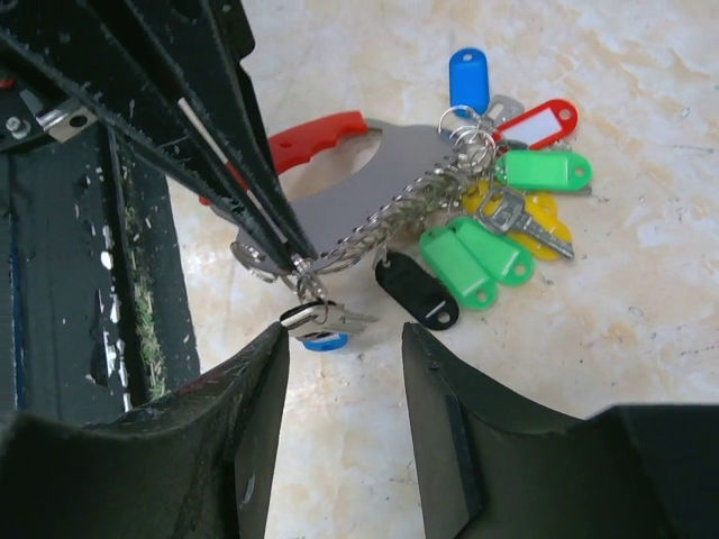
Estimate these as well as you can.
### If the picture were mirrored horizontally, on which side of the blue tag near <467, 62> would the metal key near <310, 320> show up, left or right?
right

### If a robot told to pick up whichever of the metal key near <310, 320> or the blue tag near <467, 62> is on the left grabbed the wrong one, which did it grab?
the blue tag

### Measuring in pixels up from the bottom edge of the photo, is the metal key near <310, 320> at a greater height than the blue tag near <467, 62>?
no

